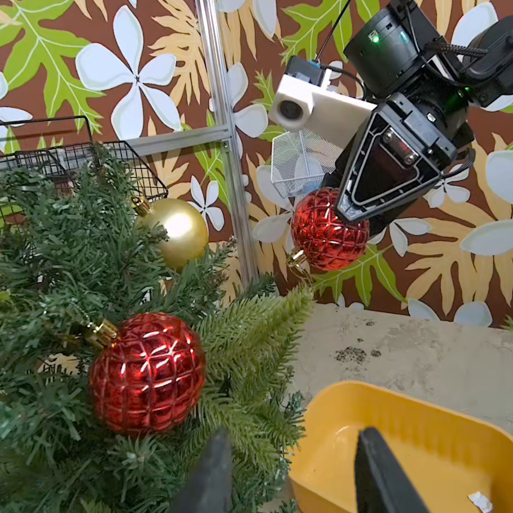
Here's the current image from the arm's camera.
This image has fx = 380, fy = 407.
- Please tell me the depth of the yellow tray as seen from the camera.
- 17.8 inches
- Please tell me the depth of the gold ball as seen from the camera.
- 11.1 inches
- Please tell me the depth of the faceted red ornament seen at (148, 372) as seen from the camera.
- 6.7 inches
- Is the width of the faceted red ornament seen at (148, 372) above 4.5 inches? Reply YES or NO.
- NO
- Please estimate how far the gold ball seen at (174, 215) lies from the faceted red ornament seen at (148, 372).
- 5.3 inches
